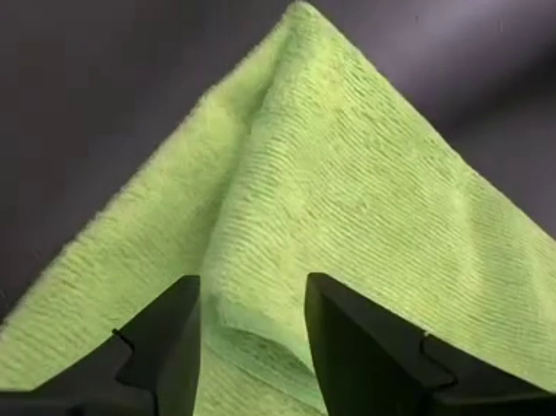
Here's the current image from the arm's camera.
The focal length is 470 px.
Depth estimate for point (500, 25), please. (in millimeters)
Roughly 286 mm.
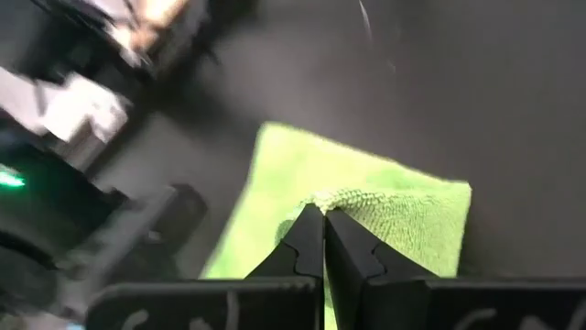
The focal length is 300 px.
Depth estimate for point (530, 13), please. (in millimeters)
Roughly 207 mm.
